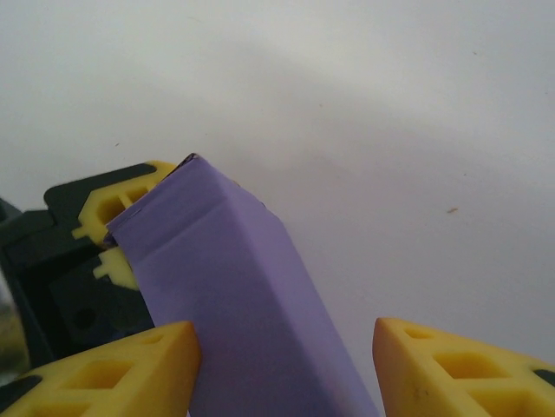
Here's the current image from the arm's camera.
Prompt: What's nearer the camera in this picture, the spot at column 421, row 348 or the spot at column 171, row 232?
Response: the spot at column 421, row 348

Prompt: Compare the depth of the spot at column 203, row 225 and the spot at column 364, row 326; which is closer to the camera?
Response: the spot at column 203, row 225

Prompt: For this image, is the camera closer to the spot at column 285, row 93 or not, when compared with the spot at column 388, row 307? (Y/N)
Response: N

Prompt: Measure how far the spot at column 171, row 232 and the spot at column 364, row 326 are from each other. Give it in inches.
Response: 4.6 inches

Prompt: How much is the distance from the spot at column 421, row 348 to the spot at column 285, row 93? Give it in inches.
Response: 7.4 inches

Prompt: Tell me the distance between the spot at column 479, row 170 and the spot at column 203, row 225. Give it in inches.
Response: 6.1 inches

